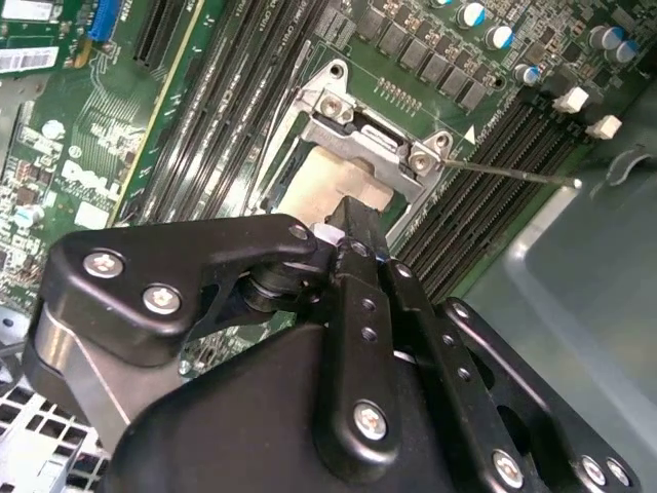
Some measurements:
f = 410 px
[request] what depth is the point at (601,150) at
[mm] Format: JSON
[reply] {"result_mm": 185}
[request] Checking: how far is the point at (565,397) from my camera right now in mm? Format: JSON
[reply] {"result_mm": 147}
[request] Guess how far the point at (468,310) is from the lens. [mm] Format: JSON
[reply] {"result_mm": 123}
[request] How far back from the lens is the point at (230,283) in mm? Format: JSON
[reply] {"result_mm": 98}
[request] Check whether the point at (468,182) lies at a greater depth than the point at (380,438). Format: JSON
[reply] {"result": true}
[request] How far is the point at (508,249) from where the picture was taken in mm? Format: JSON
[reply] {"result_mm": 209}
